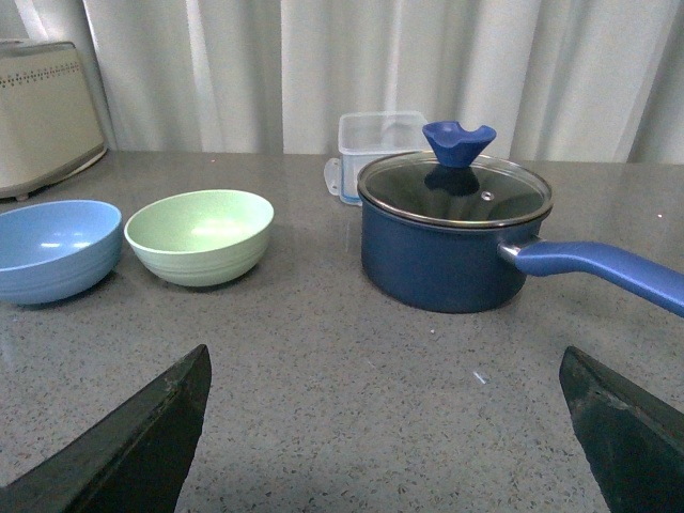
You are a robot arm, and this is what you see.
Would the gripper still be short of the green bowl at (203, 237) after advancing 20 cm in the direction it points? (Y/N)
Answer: Y
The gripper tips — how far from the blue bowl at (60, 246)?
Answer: The blue bowl at (60, 246) is 44.6 cm away.
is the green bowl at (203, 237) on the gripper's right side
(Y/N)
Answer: N
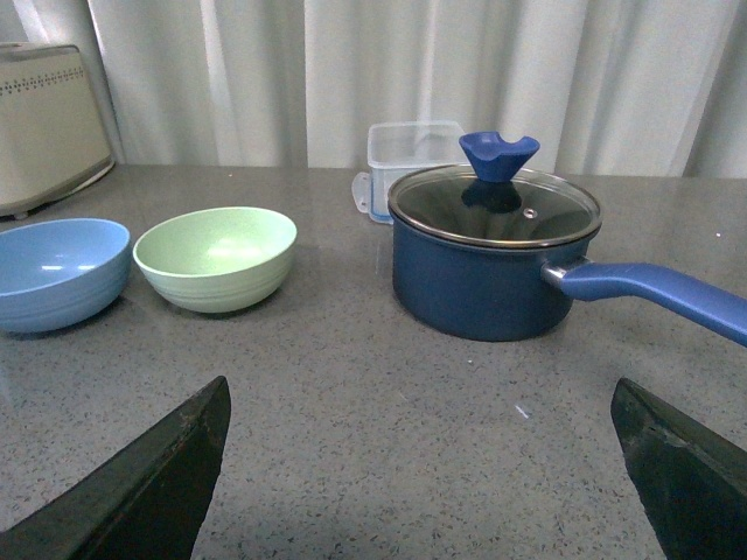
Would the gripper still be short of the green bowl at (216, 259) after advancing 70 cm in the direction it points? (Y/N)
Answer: N
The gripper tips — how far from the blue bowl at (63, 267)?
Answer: The blue bowl at (63, 267) is 44.6 cm away.
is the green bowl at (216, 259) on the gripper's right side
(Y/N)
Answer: N
